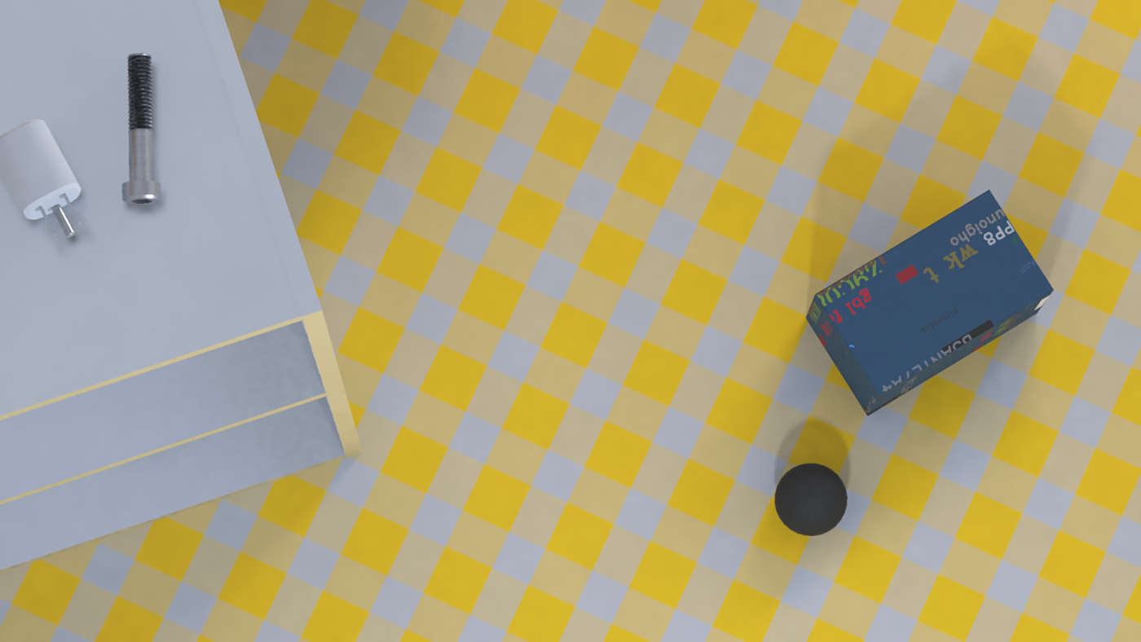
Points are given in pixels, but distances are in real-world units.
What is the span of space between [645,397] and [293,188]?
246 millimetres

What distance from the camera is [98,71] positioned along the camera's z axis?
1.827 m

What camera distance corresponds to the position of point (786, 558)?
224.2 cm

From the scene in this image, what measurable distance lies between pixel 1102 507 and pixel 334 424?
1.502 feet

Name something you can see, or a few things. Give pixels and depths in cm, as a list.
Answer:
- bolt (140,134): 180.6 cm
- charger (38,173): 178.7 cm

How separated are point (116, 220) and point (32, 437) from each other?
0.792ft

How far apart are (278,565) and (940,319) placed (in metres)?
0.415

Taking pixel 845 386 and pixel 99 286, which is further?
pixel 845 386

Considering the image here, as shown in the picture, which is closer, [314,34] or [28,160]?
[28,160]

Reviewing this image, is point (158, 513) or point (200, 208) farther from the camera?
point (158, 513)

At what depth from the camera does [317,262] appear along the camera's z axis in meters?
2.272

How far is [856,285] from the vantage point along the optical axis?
86.43 inches

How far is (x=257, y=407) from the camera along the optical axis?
6.632ft

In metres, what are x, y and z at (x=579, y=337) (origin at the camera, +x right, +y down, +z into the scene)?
(0.006, 0.010, 2.265)

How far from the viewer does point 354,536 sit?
224.2 centimetres

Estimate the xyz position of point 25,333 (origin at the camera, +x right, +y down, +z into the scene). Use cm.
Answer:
(-25.9, 0.6, 180.3)

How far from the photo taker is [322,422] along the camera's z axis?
2.244m

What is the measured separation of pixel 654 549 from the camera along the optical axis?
224.2 cm
